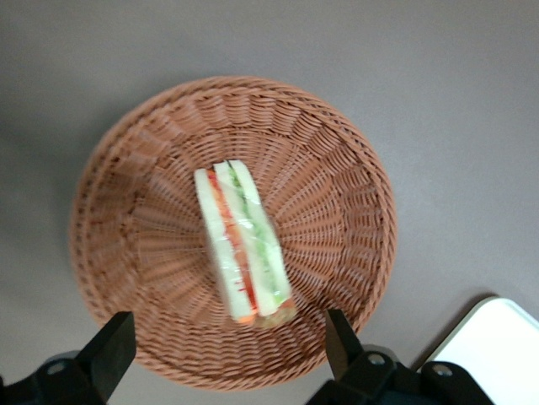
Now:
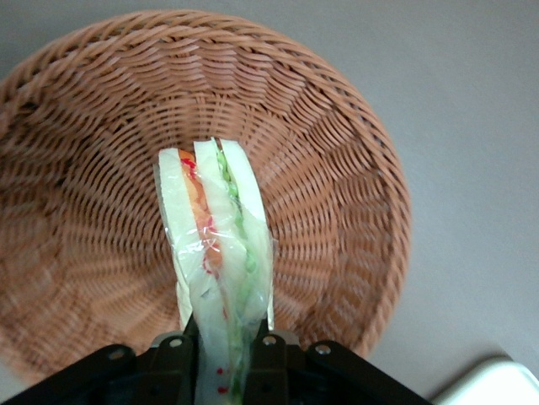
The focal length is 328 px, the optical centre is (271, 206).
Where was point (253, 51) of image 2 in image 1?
[261, 97]
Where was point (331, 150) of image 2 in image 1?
[326, 154]
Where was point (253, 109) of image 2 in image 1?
[264, 133]
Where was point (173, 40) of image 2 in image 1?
[206, 99]
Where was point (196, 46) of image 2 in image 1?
[221, 99]
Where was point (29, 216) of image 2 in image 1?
[113, 238]
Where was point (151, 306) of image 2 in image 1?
[209, 295]
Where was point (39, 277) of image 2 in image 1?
[126, 282]
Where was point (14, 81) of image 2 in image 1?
[105, 144]
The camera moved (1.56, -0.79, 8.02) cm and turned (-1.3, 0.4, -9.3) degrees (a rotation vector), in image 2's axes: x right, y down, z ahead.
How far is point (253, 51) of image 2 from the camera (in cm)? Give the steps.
Same point in image 1: (261, 97)
Lens distortion: small
With the camera's turn undone = (261, 97) rotated by (1.3, -0.4, 9.3) degrees = (277, 88)
Disparity in y = 88 − 51 = 37 px
Pixels from centre = 88 − 206 = -118 px
Depth = (focal length × move down − pixels from centre × move ahead) ÷ disparity = (328 × (-0.79) − (-118) × 8.02) ÷ 37 = (-259.12 − (-946.36)) ÷ 37 = 687.24 ÷ 37 = 18.6 cm
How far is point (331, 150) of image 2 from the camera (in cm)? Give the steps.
Same point in image 1: (326, 154)
Lens distortion: small
With the camera's turn undone = (326, 154) rotated by (1.3, -0.4, 9.3) degrees = (332, 156)
Disparity in y = 156 − 150 = 6 px, too small to triangulate
Estimated depth ≈ 23.3 cm
